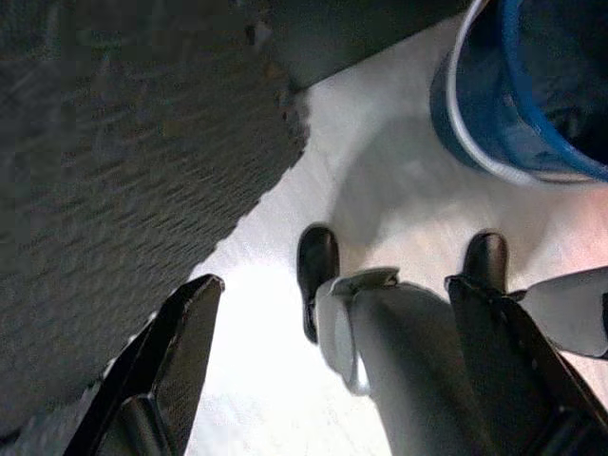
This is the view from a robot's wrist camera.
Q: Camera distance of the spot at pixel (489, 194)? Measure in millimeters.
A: 621 mm
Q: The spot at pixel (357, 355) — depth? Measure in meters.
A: 0.285 m
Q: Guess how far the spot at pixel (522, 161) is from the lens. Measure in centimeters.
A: 48.6 cm
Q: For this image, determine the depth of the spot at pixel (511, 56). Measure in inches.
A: 15.0 in
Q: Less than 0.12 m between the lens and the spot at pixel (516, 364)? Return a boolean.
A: true
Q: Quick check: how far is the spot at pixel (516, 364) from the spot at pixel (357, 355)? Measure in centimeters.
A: 21.8 cm
